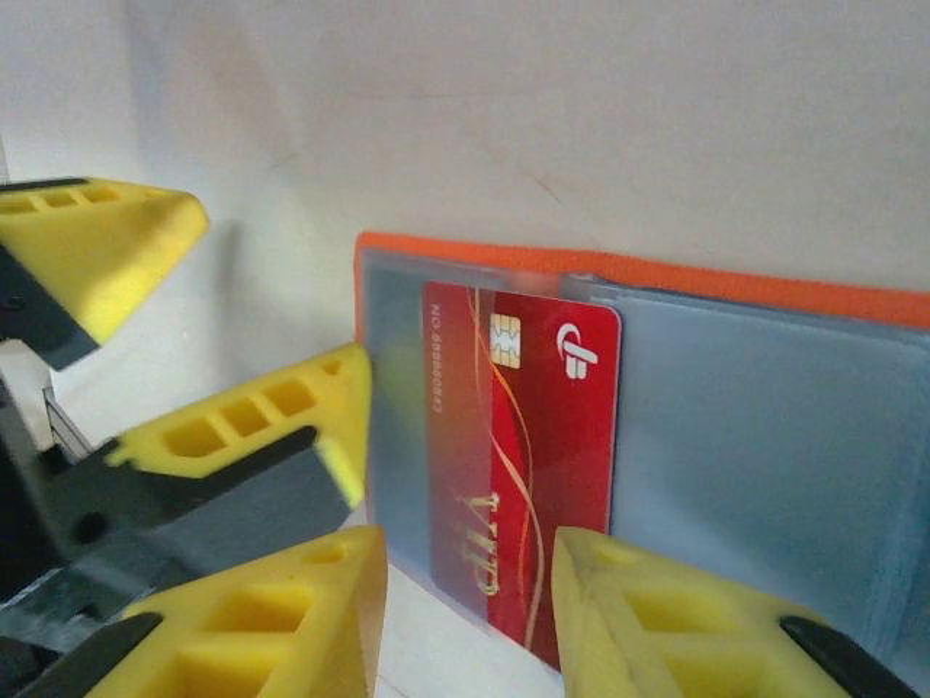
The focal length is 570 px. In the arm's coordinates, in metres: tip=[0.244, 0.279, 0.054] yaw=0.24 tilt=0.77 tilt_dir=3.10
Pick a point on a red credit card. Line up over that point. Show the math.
Red credit card: pixel (545, 436)
Spot straight below the gripper: (588, 477)
Gap right in the image ~ -0.012 m
Gap up in the image ~ 0.006 m
Image right, in the arm's axes = (cos(yaw), sin(yaw)) = (cos(0.24), sin(0.24)) = (0.971, 0.238)
Image up, in the arm's axes = (-sin(yaw), cos(yaw)) = (-0.238, 0.971)
Move = gap right * image right + gap up * image up = -0.012 * (0.971, 0.238) + 0.006 * (-0.238, 0.971) = (-0.013, 0.003) m
Goal = tip + move = (0.244, 0.279) + (-0.013, 0.003) = (0.231, 0.282) m
Length of the move = sqrt((-0.013)**2 + 0.003**2) = 0.013 m
Lined up to begin with (within 0.02 m)? 0.013 < 0.02, so yes
